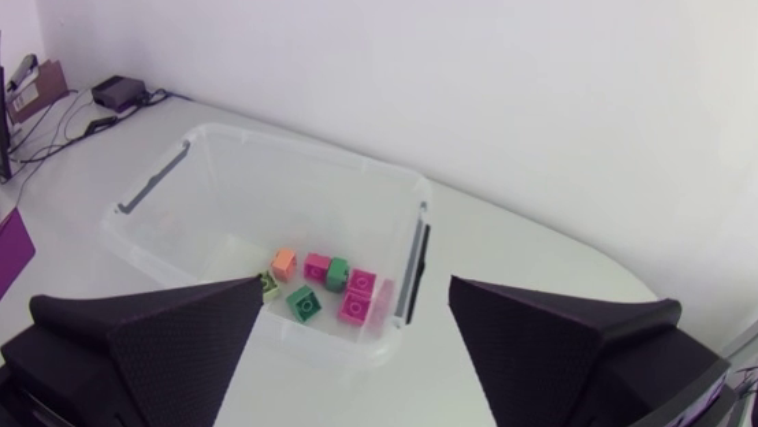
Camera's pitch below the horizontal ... 46 deg
